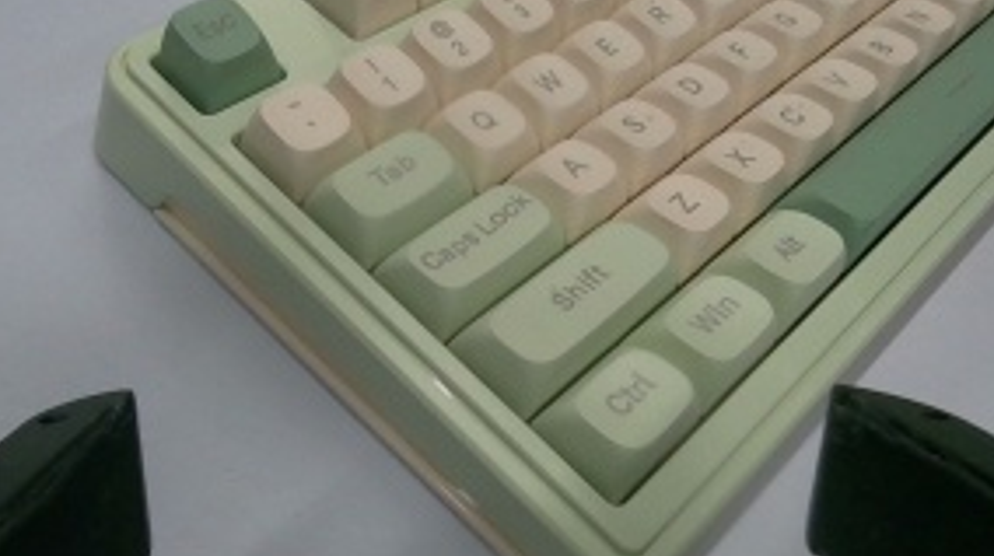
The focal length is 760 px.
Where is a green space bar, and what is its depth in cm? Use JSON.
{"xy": [915, 138], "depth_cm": 15.5}
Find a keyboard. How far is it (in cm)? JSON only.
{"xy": [582, 190], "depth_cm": 13.8}
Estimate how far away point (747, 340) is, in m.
0.125
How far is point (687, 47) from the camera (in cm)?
16.8
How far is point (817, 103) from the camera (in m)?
0.157
